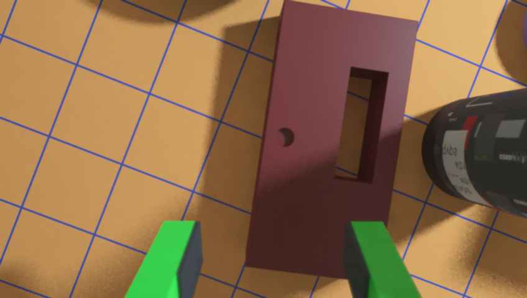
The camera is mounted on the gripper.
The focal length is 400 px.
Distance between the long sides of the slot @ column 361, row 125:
1.9 centimeters
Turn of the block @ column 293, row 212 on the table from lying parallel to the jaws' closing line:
82 degrees
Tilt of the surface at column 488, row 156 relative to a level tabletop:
90 degrees
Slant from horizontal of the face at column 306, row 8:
0 degrees
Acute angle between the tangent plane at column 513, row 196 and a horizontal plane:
90 degrees
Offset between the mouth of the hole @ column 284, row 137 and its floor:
0.4 centimeters
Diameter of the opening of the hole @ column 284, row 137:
0.9 centimeters
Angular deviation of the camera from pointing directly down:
3 degrees
